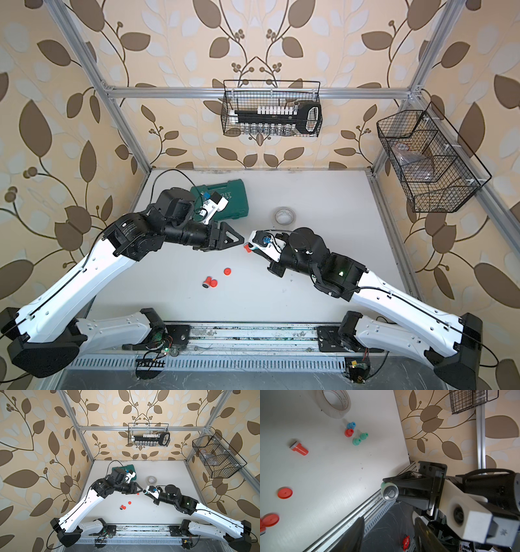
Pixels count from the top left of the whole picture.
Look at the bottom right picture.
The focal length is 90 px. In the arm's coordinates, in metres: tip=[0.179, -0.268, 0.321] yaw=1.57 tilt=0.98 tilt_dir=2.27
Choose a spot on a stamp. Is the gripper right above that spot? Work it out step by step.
Stamp: pixel (389, 493)
Spot straight below the gripper: (319, 494)
Offset right in the image ≈ 0.027 m
Offset up in the image ≈ 0.023 m
Image right, in the arm's axes = (cos(yaw), sin(yaw)) = (cos(1.57), sin(1.57)) = (0.001, 1.000)
Image up, in the arm's axes = (-sin(yaw), cos(yaw)) = (-1.000, 0.001)
Move = offset right · image right + offset up · image up = 0.027 · (0.001, 1.000) + 0.023 · (-1.000, 0.001) = (-0.023, 0.027) m
Target = tip + move = (0.179, -0.268) + (-0.023, 0.027) = (0.156, -0.241) m
Distance to move = √((-0.023)² + 0.027²) = 0.035 m
Lined up (within 0.02 m)? 0.035 ≥ 0.02, so no
